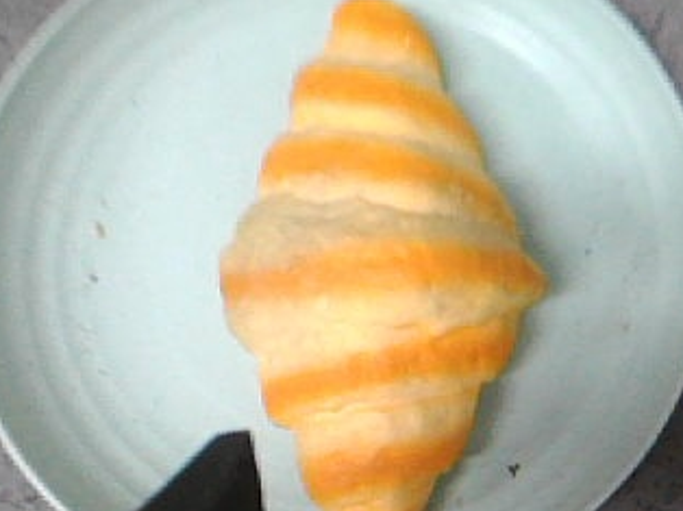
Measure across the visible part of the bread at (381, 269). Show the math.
Actual span ≈ 7.9 cm
Edges: (239, 338), (509, 207)
Span in the image = √((509 − 239)² + (338 − 207)²) = 300 px
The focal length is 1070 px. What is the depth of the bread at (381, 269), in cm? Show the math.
Depth = focal length × actual span ÷ span in the image = 1070 × 7.9 ÷ 300 = 28.2 cm
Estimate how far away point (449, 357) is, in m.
0.264
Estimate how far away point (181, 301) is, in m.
0.300
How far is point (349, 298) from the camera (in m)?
0.257
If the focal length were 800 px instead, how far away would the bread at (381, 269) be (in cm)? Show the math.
Depth = focal length × actual span ÷ span in the image = 800 × 7.9 ÷ 300 = 21.1 cm
